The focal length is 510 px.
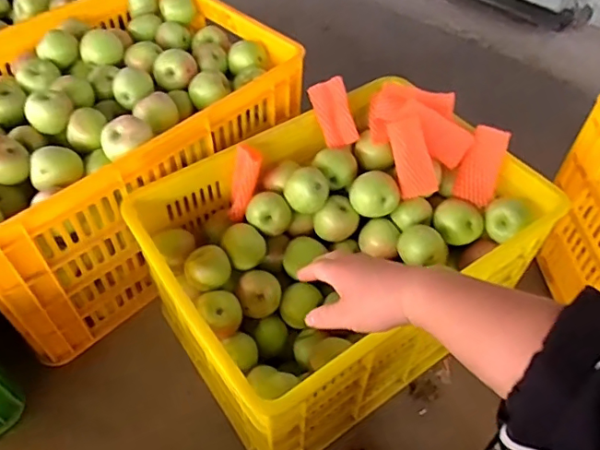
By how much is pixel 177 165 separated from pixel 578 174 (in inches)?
24.97

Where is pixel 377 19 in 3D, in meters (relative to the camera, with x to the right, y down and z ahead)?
(0.209, -0.556, 1.396)

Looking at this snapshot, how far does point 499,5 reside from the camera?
139.6 cm

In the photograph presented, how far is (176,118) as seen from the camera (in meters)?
0.783

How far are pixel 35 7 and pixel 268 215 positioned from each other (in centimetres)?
67.5

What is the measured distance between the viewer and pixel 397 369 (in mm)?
816

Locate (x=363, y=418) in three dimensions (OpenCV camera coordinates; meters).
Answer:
(0.098, 0.299, 0.797)

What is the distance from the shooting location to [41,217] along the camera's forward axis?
0.652 meters

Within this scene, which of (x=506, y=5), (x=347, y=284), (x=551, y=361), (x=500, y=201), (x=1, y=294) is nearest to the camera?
(x=551, y=361)

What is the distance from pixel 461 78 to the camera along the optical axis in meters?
1.378

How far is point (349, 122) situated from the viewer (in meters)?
0.807

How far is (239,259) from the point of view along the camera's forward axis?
75.5cm

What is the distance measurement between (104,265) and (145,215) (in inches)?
4.51

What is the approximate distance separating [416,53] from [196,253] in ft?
3.130

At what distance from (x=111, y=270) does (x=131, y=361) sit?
6.21 inches

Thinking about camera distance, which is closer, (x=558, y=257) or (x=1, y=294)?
(x=1, y=294)

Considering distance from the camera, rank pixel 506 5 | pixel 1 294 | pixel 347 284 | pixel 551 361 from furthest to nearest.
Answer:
1. pixel 506 5
2. pixel 1 294
3. pixel 347 284
4. pixel 551 361

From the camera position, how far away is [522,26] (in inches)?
54.83

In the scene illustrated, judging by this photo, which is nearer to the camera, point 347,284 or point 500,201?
point 347,284

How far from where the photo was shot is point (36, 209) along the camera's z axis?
0.645 meters

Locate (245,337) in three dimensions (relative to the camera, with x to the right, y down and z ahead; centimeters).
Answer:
(-7.9, 16.4, 74.8)

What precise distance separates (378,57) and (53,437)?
46.40 inches

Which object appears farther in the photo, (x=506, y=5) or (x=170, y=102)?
(x=506, y=5)
